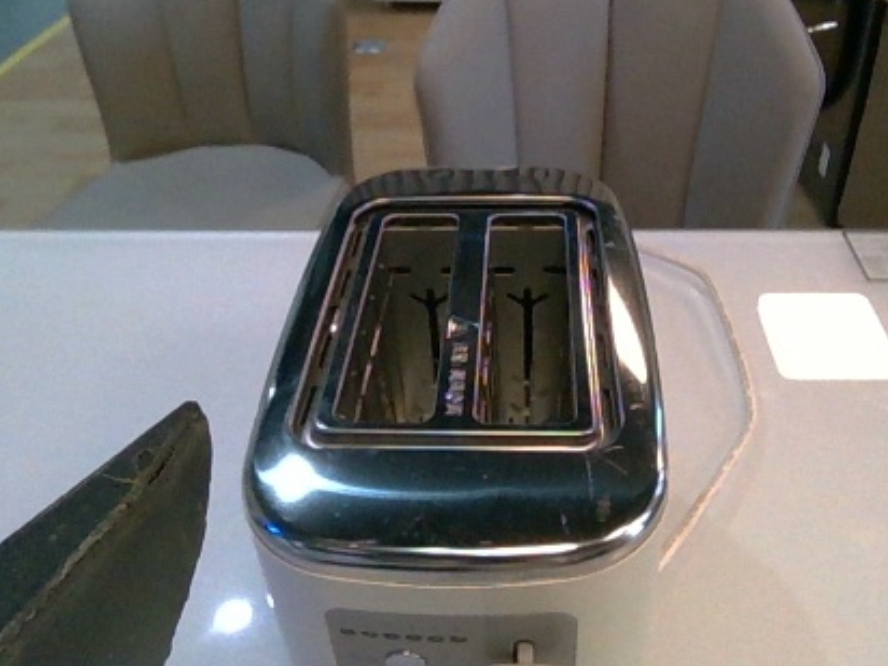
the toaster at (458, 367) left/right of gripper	left
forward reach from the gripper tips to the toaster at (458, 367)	19 centimeters
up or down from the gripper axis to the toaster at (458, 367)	down
